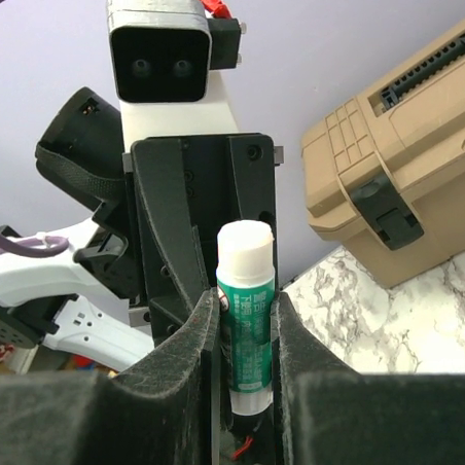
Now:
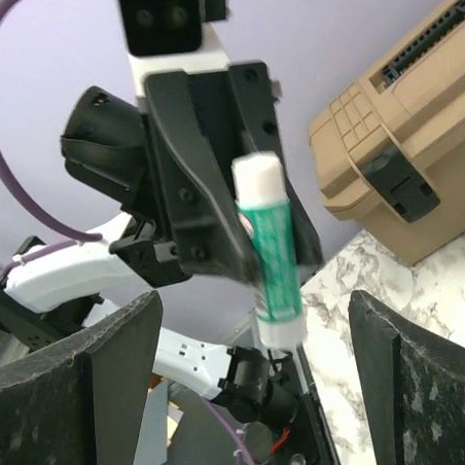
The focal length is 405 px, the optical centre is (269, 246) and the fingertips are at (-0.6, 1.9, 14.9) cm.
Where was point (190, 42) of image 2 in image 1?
[192, 91]
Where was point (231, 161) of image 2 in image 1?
[219, 229]
